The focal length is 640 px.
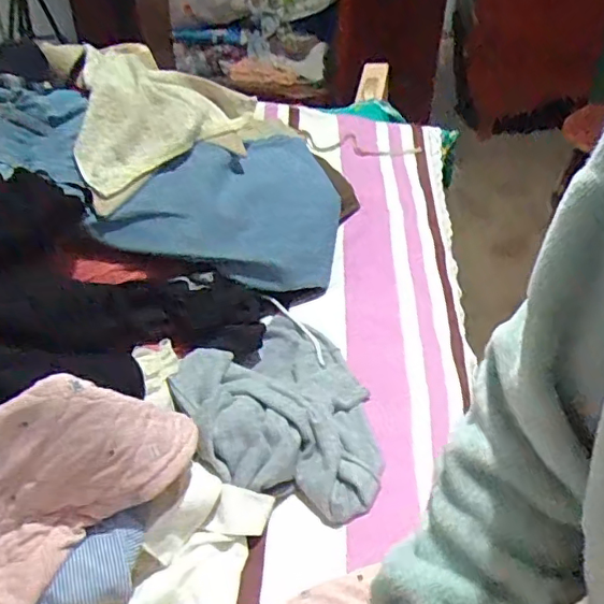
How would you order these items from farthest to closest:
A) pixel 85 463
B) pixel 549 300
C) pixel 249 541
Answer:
1. pixel 249 541
2. pixel 85 463
3. pixel 549 300

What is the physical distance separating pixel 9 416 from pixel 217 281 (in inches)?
14.92

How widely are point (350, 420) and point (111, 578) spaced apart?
1.061ft

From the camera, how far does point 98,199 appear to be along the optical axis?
0.788 metres

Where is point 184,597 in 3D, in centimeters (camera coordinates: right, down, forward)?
(-11.3, 28.3, 61.0)

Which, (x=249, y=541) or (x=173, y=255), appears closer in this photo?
(x=249, y=541)

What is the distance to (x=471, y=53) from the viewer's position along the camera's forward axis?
2558 mm

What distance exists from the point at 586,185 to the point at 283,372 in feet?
1.929

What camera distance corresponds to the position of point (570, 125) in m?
2.455

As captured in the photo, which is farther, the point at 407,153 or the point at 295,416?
the point at 407,153

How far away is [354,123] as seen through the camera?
1.310m

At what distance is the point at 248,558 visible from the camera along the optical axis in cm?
64.5

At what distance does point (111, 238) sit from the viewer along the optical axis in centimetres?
78.5

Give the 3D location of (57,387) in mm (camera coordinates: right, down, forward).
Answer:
(-205, 71, 532)

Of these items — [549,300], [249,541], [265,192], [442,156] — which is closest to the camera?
[549,300]

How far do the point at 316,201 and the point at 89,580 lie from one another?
26.28 inches

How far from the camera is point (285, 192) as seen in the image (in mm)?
1010

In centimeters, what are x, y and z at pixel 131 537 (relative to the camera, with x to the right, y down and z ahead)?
(-15.7, 21.8, 58.7)

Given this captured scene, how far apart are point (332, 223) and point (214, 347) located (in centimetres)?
34.4

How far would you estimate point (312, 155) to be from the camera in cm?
111.9

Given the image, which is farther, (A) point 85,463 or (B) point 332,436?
(B) point 332,436

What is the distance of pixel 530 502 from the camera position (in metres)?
0.328

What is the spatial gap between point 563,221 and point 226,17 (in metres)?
2.358
